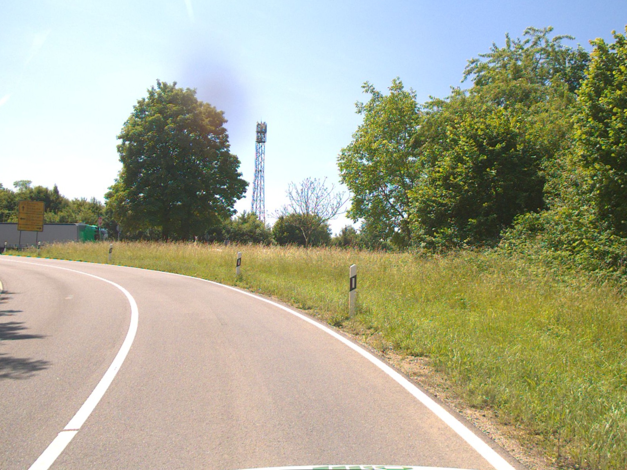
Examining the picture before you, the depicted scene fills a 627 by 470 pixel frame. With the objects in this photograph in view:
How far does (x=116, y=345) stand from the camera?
8.81 metres

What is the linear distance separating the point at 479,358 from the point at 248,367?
2611 mm

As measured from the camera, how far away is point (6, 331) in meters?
10.1

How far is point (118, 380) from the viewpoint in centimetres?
668

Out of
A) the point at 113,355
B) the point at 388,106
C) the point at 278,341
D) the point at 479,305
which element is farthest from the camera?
the point at 388,106

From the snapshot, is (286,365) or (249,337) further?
(249,337)

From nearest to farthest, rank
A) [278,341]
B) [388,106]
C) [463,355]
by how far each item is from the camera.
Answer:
[463,355] < [278,341] < [388,106]

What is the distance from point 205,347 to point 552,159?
15075mm

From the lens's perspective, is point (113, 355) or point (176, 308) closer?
point (113, 355)

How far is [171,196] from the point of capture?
173 ft

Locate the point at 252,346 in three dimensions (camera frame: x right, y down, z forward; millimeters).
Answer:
(-836, 1448, 8656)

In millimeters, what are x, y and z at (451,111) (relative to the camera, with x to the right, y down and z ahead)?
(5803, -4972, 26466)

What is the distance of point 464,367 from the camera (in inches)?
280

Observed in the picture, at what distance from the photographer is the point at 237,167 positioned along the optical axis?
61.9 metres

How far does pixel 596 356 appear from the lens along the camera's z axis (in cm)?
779

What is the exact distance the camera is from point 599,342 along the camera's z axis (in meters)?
8.42

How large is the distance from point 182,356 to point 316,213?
2924cm

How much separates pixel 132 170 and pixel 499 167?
39.4 meters

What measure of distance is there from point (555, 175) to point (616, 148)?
7.92 m

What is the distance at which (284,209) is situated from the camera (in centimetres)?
3723

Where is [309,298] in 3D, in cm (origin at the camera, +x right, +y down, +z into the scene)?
(-10, 143, 1511)

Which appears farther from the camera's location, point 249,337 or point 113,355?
point 249,337

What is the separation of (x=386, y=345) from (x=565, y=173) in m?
12.1
